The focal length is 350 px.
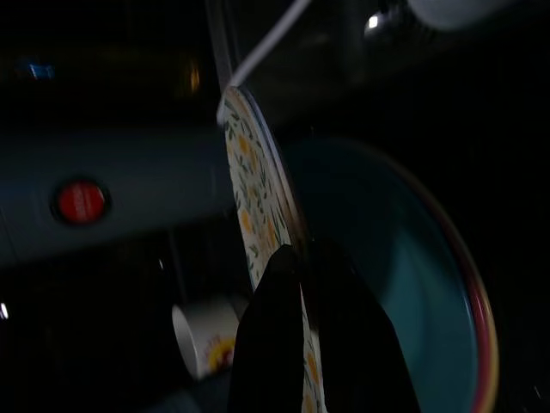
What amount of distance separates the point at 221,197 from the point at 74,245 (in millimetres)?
153

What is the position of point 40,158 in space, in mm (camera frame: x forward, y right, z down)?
(302, -206, -40)

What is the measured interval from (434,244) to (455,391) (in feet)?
0.210

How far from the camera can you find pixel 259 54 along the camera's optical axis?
1.391ft

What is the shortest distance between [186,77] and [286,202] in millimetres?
404

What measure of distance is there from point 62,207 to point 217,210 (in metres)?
0.155

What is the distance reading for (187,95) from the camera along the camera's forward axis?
45.3cm

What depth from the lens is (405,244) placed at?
0.569 feet

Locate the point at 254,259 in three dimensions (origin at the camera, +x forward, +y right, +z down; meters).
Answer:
(0.186, -0.012, 0.029)

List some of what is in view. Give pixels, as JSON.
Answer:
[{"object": "floral plate", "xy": [249, 189]}]

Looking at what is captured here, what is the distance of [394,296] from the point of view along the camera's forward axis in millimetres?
189

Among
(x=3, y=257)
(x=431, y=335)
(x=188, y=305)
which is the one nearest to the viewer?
(x=431, y=335)

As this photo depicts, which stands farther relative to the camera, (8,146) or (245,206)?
(8,146)

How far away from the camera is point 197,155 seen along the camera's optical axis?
392 millimetres

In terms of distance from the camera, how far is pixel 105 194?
0.327 m

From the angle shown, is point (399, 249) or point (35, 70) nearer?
point (399, 249)

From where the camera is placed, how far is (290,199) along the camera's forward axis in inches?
4.00

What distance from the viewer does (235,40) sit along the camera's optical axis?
0.434 meters
